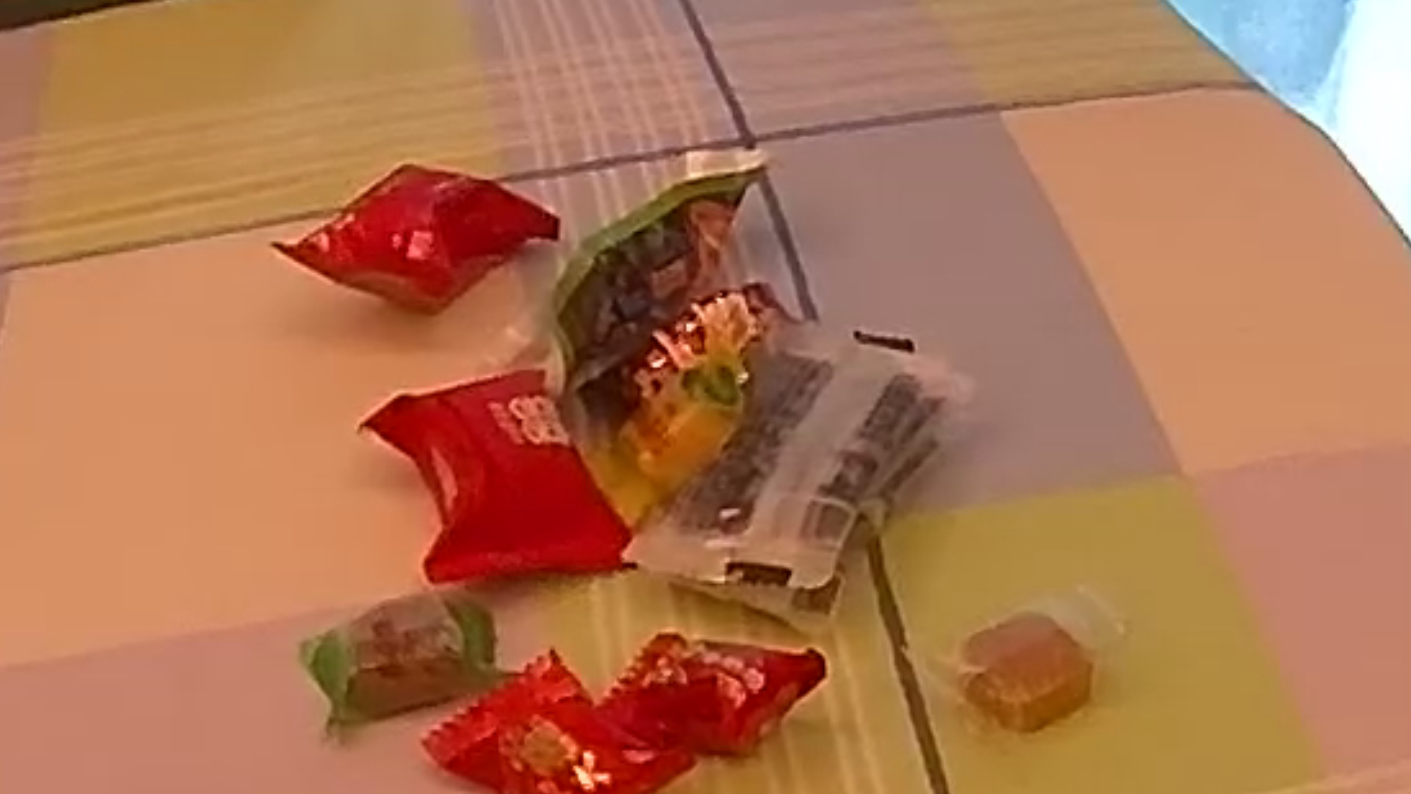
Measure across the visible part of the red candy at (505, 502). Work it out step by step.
Physical size ≈ 4.9 cm
Edge pixels: (457, 383), (535, 574)
Apparent size = √((535 − 457)² + (574 − 383)²) = 206 px
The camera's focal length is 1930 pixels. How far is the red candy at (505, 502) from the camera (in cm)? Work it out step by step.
Depth = focal length × physical size ÷ apparent size = 1930 × 4.9 ÷ 206 = 45.9 cm
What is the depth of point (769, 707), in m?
0.37
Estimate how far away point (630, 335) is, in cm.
46.6
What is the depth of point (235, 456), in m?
0.47
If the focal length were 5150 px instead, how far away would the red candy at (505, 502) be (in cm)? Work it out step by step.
Depth = focal length × physical size ÷ apparent size = 5150 × 4.9 ÷ 206 = 122.5 cm
